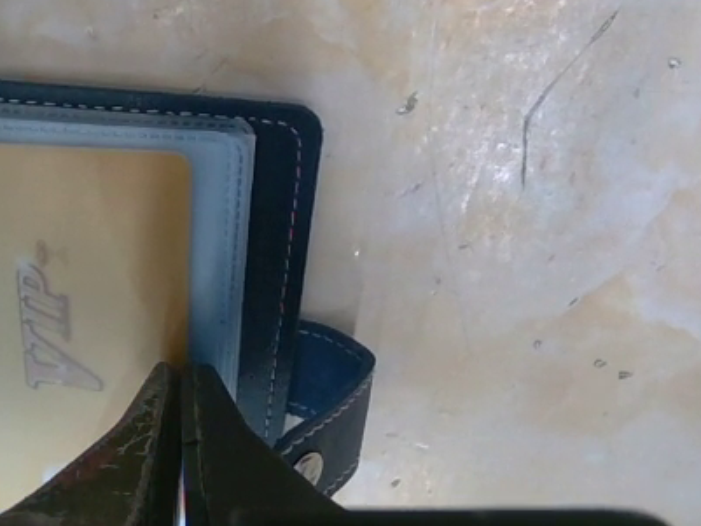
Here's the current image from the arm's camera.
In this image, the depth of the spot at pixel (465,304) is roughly 15.0 cm.
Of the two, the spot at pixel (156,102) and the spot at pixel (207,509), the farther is the spot at pixel (156,102).
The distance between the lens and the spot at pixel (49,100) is 12.5 cm.
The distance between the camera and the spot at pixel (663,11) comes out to 13.0 cm.
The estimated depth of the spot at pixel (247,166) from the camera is 12.8 cm.
